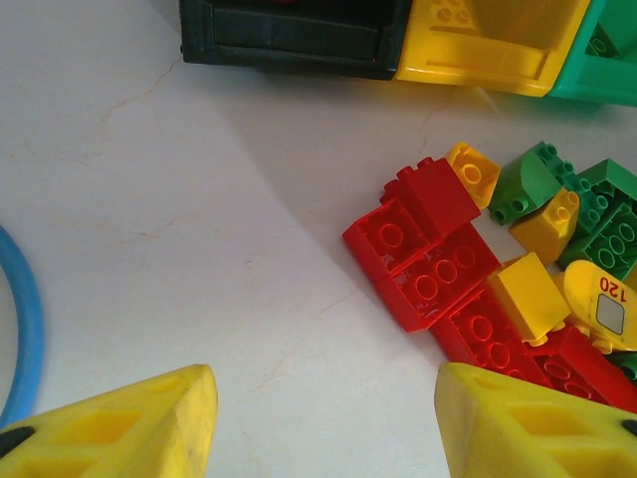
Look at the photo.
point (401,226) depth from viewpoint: 21 cm
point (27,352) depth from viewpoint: 15 cm
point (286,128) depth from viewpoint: 23 cm
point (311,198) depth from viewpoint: 22 cm
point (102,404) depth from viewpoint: 7 cm
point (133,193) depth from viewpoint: 19 cm
